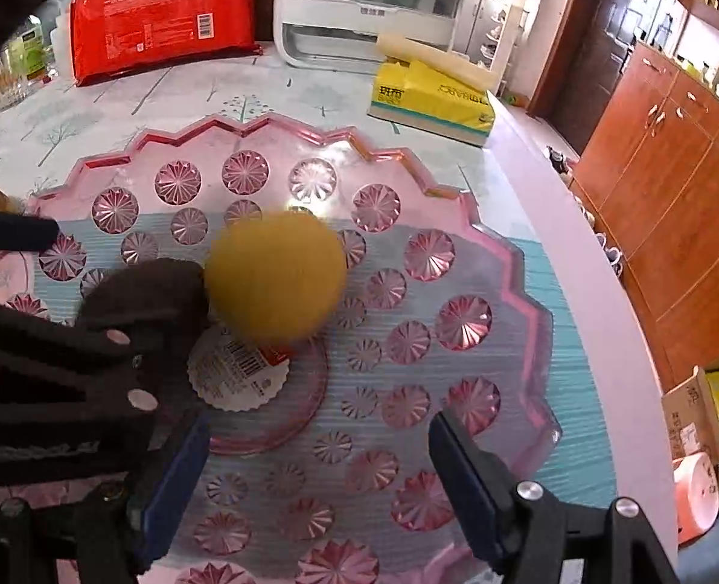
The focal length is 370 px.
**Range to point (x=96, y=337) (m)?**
About 0.079 m from the camera.

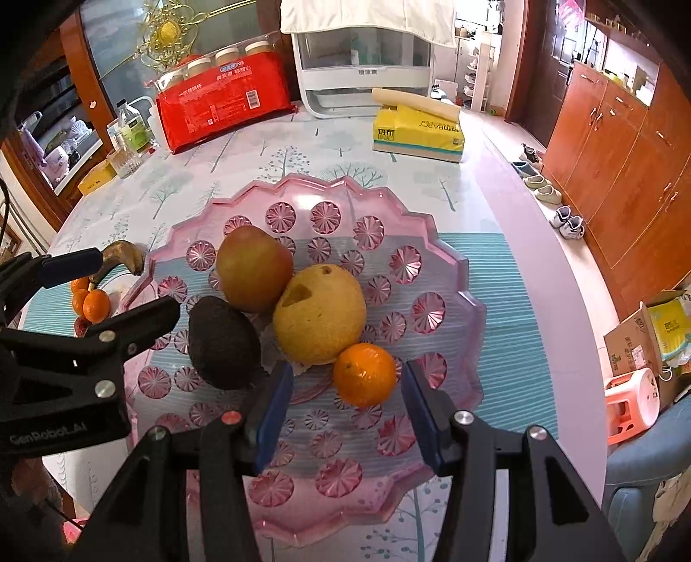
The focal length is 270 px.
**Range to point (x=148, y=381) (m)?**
About 0.154 m from the camera.

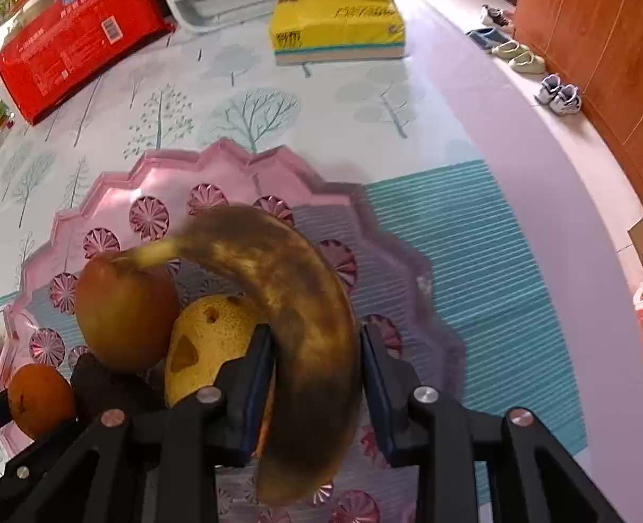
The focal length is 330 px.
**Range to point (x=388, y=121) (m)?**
About 0.245 m from the camera.

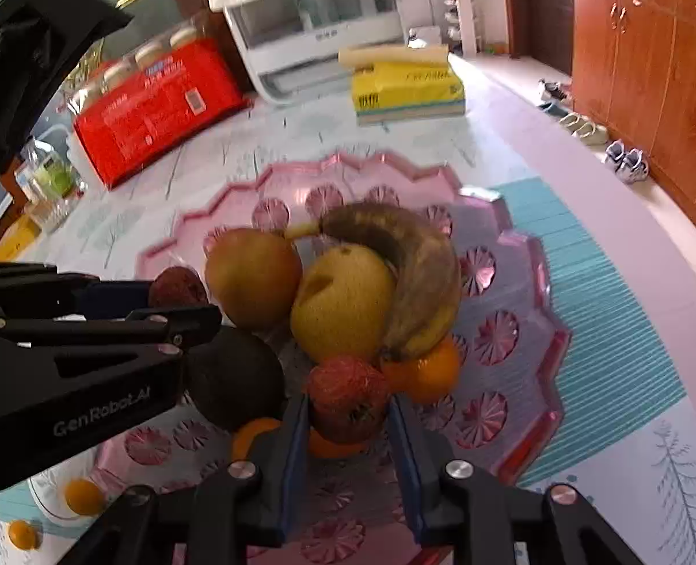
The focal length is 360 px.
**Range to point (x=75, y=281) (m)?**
About 0.125 m from the camera.

